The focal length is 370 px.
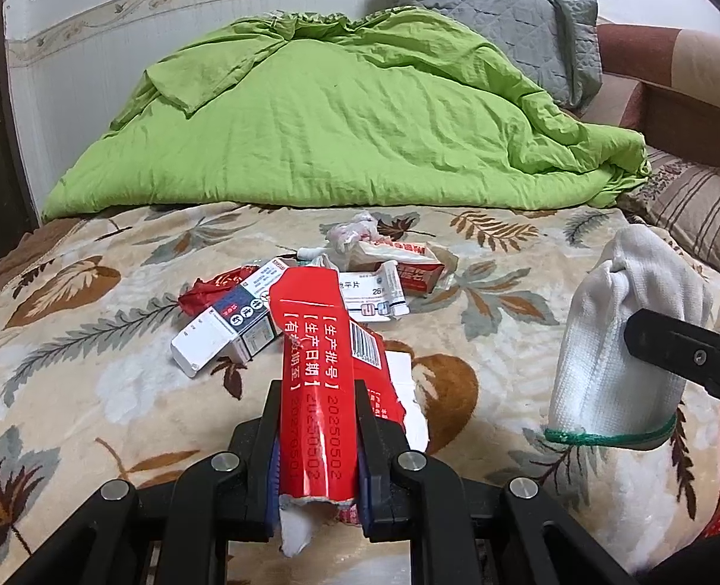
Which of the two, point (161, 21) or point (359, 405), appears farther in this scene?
point (161, 21)

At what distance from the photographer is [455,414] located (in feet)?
0.751

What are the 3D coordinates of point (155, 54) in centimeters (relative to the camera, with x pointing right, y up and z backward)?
(-53.7, 66.0, -72.6)

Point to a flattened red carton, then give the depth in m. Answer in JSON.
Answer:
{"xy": [317, 364], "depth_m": 0.093}

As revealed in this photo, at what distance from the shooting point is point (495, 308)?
0.348 meters

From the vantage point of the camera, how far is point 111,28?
641 mm

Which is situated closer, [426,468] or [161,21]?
[426,468]

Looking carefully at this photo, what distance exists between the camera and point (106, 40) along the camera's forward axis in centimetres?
65.5

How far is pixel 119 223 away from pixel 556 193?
0.793 m

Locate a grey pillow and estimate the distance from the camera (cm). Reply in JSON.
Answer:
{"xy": [493, 20], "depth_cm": 71.6}

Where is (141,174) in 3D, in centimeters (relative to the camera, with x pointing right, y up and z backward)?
(-36.7, 20.4, -51.8)

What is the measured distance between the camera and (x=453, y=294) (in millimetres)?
368

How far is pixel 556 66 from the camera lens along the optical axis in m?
0.789

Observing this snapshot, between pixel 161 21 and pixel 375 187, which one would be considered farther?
pixel 161 21

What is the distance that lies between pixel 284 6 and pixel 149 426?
1007 millimetres

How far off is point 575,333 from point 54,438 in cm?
31.6

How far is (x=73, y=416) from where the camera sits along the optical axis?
0.638 ft

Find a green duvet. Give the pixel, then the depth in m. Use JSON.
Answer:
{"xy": [332, 126], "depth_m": 0.606}

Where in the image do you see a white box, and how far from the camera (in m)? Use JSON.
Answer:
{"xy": [371, 298], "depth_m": 0.317}

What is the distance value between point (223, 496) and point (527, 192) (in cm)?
67.6

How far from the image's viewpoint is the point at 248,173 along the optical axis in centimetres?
55.4

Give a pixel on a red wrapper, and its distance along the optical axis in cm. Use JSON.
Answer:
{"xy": [217, 287], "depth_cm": 27.6}
